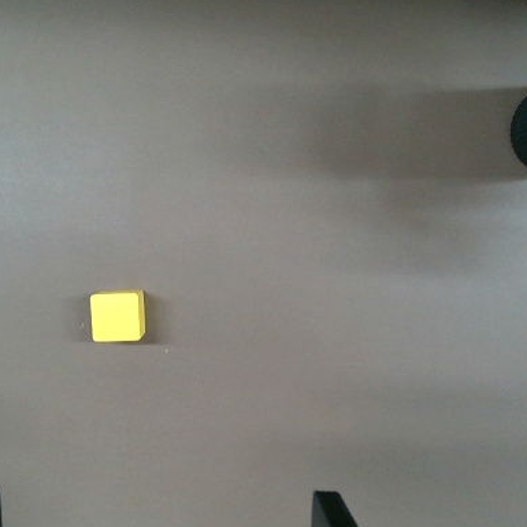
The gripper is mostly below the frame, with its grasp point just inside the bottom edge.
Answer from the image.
Pointing the fingers straight at the yellow block near (115,310) calls for a shift of 68 mm to the left and 17 mm up.
The approach-axis offset between the TCP and the yellow block near (115,310) is 385 mm.
